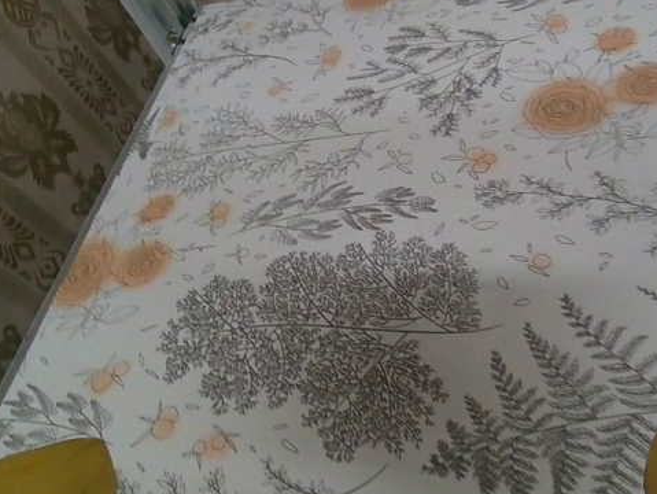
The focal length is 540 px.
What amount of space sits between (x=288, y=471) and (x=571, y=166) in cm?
18.6

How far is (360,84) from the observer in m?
0.33

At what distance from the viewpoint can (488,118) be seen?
281 mm

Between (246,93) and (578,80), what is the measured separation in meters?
0.21

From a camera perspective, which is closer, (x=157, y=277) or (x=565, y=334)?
(x=565, y=334)

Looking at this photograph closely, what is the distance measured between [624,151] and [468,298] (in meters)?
0.10

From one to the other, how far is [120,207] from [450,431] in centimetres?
24.4

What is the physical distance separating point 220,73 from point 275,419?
0.26 m

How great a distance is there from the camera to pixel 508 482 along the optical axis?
18.2 centimetres

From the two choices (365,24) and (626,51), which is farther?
(365,24)

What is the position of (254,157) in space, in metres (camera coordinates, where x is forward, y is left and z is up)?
(0.326, 0.044, 0.054)

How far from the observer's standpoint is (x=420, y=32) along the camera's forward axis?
34.1 cm

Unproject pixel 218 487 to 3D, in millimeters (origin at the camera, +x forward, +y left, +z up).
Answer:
(217, 45, -98)

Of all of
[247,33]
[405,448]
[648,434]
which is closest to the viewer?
[648,434]

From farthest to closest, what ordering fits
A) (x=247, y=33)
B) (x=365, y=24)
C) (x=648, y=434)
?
(x=247, y=33), (x=365, y=24), (x=648, y=434)

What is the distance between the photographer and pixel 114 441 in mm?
246

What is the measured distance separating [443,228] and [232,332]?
0.11 meters

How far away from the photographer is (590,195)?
0.770 feet

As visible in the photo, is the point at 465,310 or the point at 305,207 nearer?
the point at 465,310

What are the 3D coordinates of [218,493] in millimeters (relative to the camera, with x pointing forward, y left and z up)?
(216, 44, -100)

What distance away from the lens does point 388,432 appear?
0.677 ft

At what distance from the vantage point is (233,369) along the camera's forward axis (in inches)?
9.73

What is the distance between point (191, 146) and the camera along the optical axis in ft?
1.16
